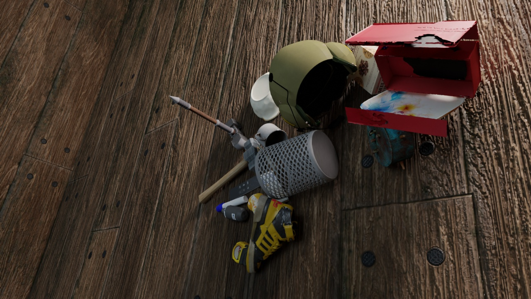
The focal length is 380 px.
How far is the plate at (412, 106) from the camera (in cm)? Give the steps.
Edge pixels: (367, 99), (455, 108)
True size across the line of sight: about 20.5 cm
Size in the image = sqrt((455 - 367)^2 + (108 - 99)^2) = 88 px
Distance = focal length * true size / size in the image = 380 * 20.5 / 88 = 88.5 cm
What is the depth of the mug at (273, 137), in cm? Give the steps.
Edge pixels: (257, 141), (284, 131)
True size across the line of sight: about 9.4 cm
Size in the image = sqrt((284 - 257)^2 + (141 - 131)^2) = 29 px
Distance = focal length * true size / size in the image = 380 * 9.4 / 29 = 123.2 cm
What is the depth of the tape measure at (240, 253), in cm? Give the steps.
Edge pixels: (241, 241), (238, 263)
True size across the line of sight: about 6.8 cm
Size in the image = sqrt((241 - 238)^2 + (263 - 241)^2) = 22 px
Distance = focal length * true size / size in the image = 380 * 6.8 / 22 = 117.5 cm
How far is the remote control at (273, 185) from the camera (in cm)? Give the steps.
Edge pixels: (265, 173), (282, 202)
True size across the line of sight: about 10.4 cm
Size in the image = sqrt((282 - 265)^2 + (202 - 173)^2) = 34 px
Distance = focal length * true size / size in the image = 380 * 10.4 / 34 = 116.2 cm
